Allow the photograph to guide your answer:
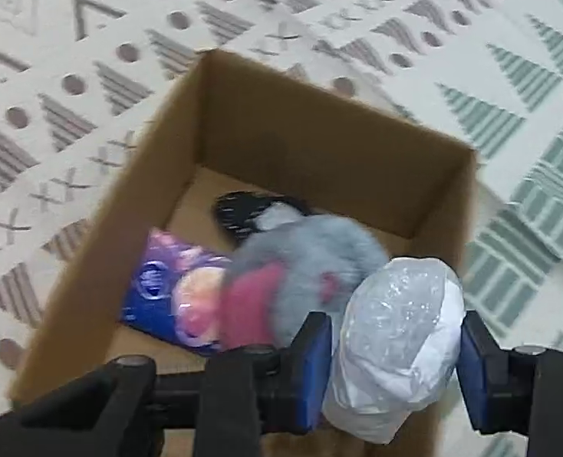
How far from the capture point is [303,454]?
0.268m

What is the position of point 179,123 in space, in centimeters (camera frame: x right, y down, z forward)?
(-5.3, -5.2, 28.2)

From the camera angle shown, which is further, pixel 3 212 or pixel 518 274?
pixel 518 274

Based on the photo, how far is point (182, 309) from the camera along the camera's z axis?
281mm

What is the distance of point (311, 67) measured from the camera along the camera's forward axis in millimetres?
389

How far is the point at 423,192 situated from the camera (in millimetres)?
305

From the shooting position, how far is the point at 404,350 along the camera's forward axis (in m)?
0.133

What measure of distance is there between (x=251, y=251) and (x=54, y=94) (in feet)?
0.642

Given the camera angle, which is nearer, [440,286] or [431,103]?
[440,286]

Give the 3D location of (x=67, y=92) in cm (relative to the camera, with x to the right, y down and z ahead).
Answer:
(-14.4, -8.5, 35.0)

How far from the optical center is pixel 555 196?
37.9 centimetres

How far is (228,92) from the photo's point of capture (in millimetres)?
295

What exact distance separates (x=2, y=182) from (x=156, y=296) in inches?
4.96

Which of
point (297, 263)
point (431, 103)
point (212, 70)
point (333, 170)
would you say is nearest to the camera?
point (297, 263)

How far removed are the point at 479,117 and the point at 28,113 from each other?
0.328m

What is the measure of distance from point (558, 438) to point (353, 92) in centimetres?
33.7

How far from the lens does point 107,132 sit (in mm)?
346

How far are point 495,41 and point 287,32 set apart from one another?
0.200 metres

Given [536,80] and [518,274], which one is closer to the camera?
[518,274]

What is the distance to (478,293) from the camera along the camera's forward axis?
1.114 ft

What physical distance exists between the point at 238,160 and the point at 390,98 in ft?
0.456

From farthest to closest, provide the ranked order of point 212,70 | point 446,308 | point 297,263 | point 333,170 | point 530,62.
point 530,62 > point 333,170 > point 212,70 > point 297,263 > point 446,308

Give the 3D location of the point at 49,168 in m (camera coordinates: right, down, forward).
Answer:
(-0.142, -0.034, 0.326)
